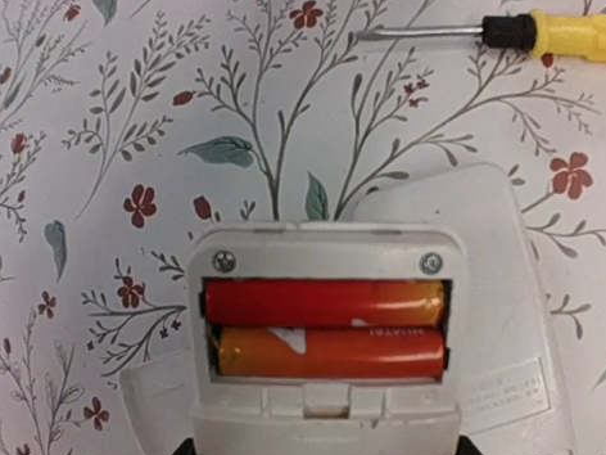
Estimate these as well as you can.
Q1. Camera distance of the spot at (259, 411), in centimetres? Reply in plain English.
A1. From where the picture was taken, the spot at (259, 411) is about 7.8 centimetres away.

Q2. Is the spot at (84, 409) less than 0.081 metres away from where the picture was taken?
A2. no

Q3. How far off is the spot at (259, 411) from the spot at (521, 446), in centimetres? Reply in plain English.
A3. Measured point to point, the spot at (521, 446) and the spot at (259, 411) are 9.1 centimetres apart.

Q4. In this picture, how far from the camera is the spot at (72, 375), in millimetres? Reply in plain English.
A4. The spot at (72, 375) is at a depth of 171 millimetres.

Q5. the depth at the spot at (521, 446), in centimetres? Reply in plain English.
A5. Seen from the camera, the spot at (521, 446) lies at a depth of 11.4 centimetres.

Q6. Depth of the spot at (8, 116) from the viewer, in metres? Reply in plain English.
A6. The spot at (8, 116) sits 0.202 metres from the camera.

